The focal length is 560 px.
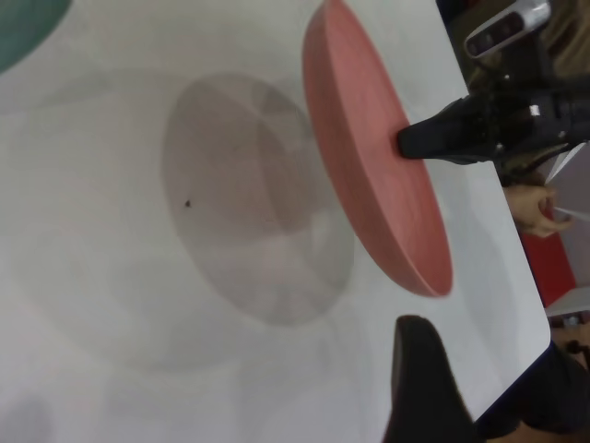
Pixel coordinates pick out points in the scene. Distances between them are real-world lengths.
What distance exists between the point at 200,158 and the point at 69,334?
120mm

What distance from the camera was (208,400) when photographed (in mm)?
299

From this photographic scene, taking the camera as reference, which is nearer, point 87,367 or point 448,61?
point 87,367

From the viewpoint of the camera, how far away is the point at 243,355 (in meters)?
0.319

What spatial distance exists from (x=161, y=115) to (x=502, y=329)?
1.204 feet

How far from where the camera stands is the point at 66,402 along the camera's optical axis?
9.91 inches

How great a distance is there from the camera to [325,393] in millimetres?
346

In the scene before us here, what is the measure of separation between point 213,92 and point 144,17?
0.181 feet

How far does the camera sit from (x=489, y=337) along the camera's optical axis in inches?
19.75

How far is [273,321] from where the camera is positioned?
336 mm

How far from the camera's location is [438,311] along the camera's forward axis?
0.459m

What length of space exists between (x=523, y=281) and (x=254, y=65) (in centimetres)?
35.8

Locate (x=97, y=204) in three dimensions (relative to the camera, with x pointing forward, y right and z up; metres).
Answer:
(0.281, -0.101, 0.012)

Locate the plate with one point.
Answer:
(369, 157)

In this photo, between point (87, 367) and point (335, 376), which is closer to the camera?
point (87, 367)

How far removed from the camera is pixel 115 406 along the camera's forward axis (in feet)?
0.871

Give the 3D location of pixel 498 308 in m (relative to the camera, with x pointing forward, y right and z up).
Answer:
(0.523, 0.181, -0.074)

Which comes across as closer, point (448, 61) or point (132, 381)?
point (132, 381)
